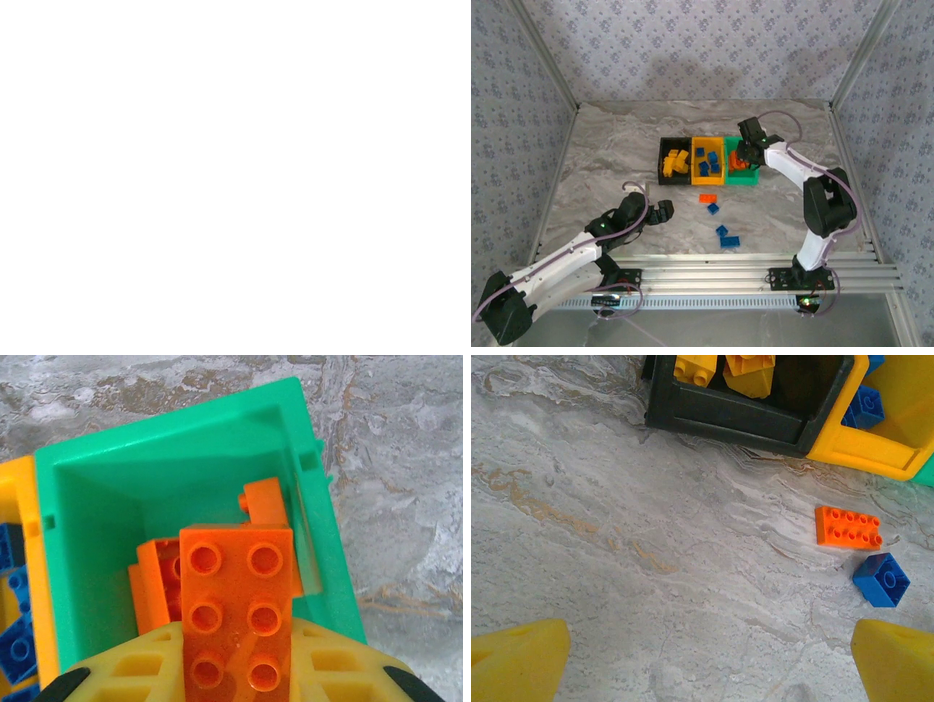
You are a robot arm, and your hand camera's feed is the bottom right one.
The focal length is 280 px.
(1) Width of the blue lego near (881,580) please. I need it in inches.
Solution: 1.5
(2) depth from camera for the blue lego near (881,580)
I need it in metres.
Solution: 0.224
